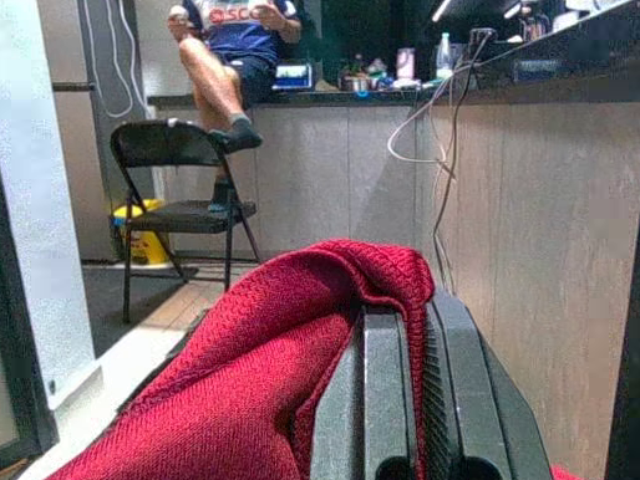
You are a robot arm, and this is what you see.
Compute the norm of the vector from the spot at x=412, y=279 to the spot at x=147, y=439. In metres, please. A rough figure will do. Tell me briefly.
As the crow flies, the spot at x=412, y=279 to the spot at x=147, y=439 is 0.05 metres.
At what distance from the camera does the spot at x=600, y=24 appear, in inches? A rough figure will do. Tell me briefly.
Seen from the camera, the spot at x=600, y=24 lies at a depth of 15 inches.
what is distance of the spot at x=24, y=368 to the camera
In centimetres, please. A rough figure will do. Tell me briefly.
The range from the camera to the spot at x=24, y=368 is 114 centimetres.
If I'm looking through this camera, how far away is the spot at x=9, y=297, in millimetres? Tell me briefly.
The distance from the camera to the spot at x=9, y=297 is 1099 millimetres.
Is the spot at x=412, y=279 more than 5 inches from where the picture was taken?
Nope.
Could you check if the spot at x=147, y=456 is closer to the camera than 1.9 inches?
Nope.
